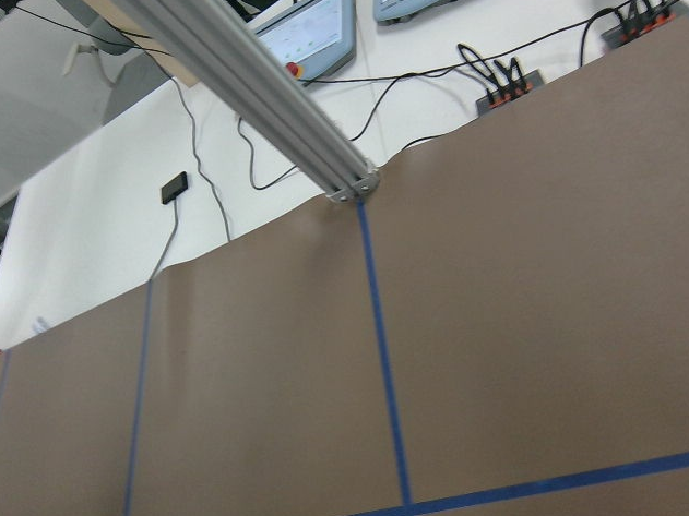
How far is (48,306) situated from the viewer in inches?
46.97

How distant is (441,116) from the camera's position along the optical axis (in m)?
0.775

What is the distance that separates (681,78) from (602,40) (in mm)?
200

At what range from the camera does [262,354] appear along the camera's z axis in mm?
646

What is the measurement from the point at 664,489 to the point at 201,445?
50.1 centimetres

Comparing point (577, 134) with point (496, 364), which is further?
point (577, 134)

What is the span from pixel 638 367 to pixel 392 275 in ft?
0.859

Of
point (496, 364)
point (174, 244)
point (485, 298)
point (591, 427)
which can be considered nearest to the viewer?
point (591, 427)

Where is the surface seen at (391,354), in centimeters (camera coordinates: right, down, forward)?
(5.1, 10.5, 54.9)

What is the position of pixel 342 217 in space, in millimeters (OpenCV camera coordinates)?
(-3, -53, 662)

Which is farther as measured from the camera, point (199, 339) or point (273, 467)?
point (199, 339)

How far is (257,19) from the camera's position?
116.6cm

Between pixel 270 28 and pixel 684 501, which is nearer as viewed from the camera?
pixel 684 501

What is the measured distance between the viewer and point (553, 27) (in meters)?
0.724

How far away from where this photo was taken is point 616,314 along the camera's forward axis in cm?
44.6

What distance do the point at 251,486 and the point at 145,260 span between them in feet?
2.048

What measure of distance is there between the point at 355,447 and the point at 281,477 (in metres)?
0.099

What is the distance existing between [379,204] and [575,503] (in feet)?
1.245

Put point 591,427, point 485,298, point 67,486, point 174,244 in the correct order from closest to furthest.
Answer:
1. point 591,427
2. point 485,298
3. point 67,486
4. point 174,244

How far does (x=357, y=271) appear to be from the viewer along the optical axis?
61.6 cm

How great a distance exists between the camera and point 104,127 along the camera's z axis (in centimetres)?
141.7

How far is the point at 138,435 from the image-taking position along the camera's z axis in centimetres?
70.6

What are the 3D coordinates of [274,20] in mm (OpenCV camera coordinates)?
(-152, -517, 1092)
